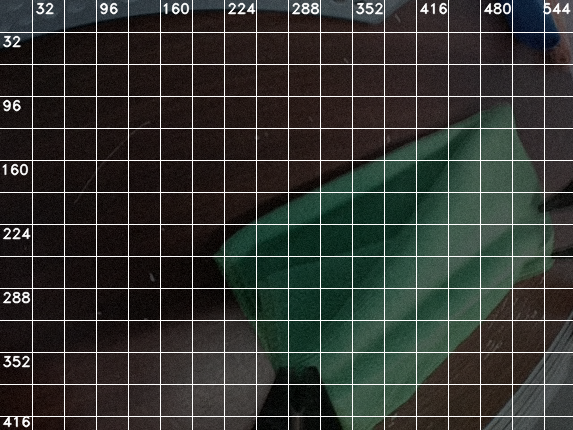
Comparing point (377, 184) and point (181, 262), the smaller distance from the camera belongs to point (181, 262).
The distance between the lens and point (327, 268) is 6.0 inches.
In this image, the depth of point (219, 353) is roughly 5.7 inches.
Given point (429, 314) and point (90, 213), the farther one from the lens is point (429, 314).
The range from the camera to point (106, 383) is 4.8 inches.
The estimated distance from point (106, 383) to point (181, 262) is 3.2 inches.
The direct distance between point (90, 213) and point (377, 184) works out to 6.2 inches.
